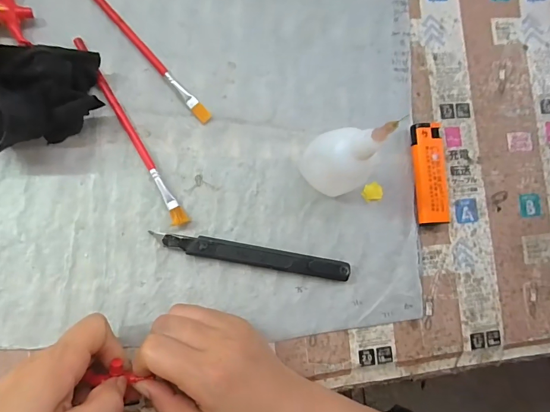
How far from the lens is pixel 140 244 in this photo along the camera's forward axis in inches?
9.91

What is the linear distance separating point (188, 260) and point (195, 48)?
0.529 feet

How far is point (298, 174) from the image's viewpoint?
28.8 centimetres

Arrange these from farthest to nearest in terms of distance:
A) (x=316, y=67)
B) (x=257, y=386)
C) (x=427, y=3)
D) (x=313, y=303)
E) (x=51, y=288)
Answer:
(x=427, y=3), (x=316, y=67), (x=313, y=303), (x=51, y=288), (x=257, y=386)

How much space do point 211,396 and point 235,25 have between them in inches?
10.46

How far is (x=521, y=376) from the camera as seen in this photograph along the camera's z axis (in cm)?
100.1

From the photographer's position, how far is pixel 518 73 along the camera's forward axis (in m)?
0.344

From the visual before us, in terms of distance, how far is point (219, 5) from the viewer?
0.294 meters

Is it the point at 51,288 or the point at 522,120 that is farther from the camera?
the point at 522,120

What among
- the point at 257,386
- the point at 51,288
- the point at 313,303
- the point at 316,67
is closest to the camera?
the point at 257,386

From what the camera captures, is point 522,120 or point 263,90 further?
point 522,120

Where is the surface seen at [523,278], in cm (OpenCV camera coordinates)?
(20.7, 6.2, 32.0)

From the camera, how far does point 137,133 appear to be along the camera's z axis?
0.261 metres

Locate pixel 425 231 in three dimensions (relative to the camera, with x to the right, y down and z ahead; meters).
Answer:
(0.121, 0.022, 0.308)

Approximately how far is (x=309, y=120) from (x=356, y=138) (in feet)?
0.258

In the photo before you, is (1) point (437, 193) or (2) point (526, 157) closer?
(1) point (437, 193)

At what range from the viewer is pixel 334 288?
0.924ft

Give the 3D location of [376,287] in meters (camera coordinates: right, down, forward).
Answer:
(0.078, 0.065, 0.290)

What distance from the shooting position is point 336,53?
1.016 feet

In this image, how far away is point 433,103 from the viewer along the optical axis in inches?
12.77

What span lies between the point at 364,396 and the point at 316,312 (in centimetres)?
88.5

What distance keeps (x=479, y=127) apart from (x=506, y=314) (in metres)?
0.158

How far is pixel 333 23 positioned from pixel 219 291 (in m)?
0.234
